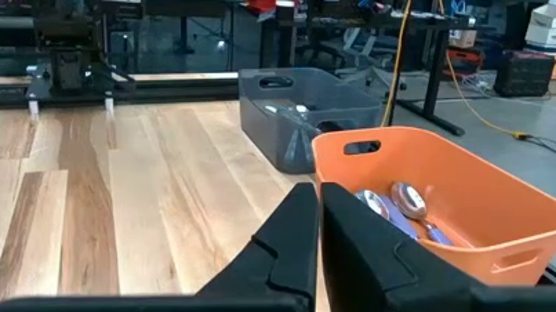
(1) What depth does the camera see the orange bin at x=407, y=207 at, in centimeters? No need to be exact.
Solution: Around 45 cm.
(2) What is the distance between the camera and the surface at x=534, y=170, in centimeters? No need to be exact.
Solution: Roughly 269 cm.
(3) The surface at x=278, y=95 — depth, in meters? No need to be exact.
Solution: It's about 0.70 m away.
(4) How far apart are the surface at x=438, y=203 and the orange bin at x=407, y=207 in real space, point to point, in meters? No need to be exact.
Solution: approx 0.04 m
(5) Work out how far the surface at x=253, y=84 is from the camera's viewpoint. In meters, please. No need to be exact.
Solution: Close to 0.67 m.
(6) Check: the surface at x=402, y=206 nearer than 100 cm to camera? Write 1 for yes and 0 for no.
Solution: 1
